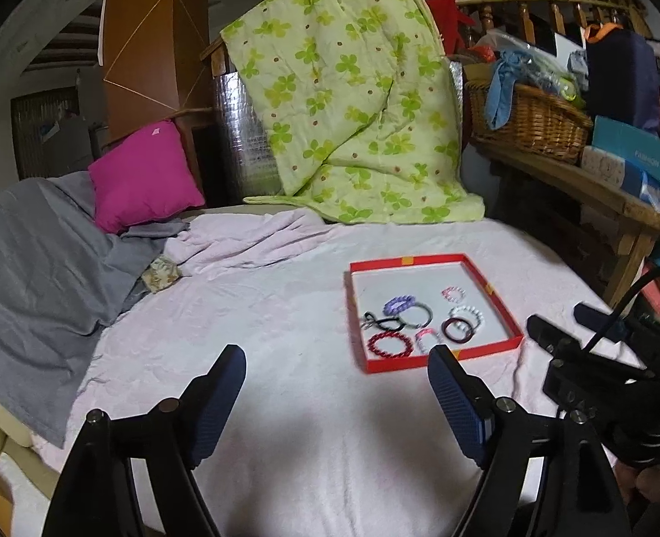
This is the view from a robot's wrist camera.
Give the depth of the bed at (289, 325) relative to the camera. 487 millimetres
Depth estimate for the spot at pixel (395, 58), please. 818 millimetres
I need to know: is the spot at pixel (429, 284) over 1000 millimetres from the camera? no
